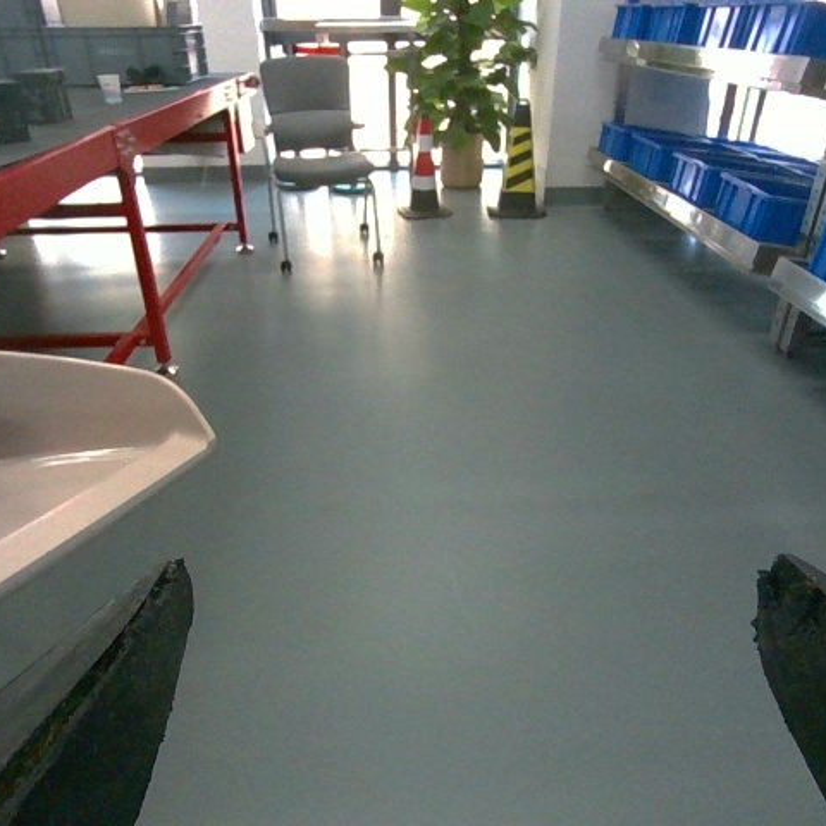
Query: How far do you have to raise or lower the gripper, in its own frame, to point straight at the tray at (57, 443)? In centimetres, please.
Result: In the gripper's frame, the vertical correction needed to align with the tray at (57, 443) is 8.6 cm down.
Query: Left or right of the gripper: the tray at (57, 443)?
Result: The side of the gripper that the tray at (57, 443) is on is the left.
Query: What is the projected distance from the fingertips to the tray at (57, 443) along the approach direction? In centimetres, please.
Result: In the gripper's forward direction, the gap from the tips to the tray at (57, 443) measures 17.7 cm.
